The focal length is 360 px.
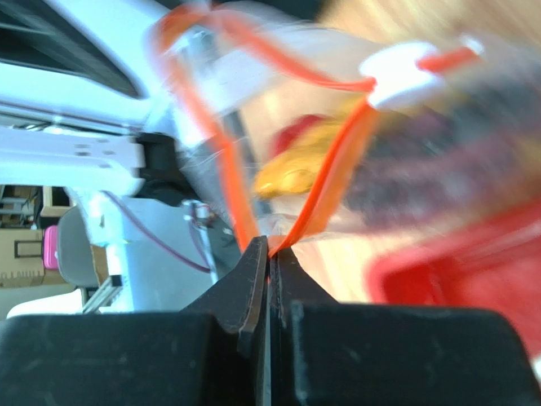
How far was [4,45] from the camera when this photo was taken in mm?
156

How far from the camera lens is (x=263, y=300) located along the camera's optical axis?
0.089m

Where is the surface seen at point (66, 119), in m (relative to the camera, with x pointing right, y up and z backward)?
(-0.432, 0.177, -0.763)

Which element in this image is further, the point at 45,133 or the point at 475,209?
the point at 45,133

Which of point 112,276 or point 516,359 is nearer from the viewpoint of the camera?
point 516,359

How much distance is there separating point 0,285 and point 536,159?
148.70 inches

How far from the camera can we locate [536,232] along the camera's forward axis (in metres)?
0.260

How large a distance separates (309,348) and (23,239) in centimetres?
387.8

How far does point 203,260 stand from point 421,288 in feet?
1.255

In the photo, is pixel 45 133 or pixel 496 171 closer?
pixel 496 171

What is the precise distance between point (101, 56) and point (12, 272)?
3.640 m

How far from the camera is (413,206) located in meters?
0.338

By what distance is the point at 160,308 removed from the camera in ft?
2.354

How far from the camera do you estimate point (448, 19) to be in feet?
1.072

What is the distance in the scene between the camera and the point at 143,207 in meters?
0.811

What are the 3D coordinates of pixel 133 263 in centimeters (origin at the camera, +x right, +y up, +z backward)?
(-31.6, -13.9, -83.7)

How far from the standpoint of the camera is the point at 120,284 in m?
0.876
